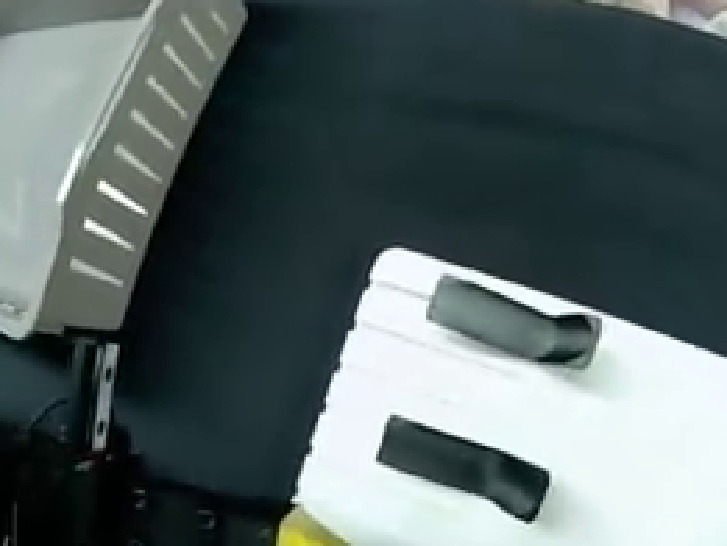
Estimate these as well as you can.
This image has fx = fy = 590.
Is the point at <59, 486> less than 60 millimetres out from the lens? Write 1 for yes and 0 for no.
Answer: 0
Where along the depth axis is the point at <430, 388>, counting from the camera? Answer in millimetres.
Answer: 250 millimetres
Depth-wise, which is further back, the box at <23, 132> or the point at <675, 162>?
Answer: The box at <23, 132>
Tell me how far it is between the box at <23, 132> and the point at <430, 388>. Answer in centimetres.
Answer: 37.5 centimetres
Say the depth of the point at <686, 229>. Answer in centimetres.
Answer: 24.2 centimetres
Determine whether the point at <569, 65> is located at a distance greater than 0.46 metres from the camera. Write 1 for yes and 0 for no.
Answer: 0
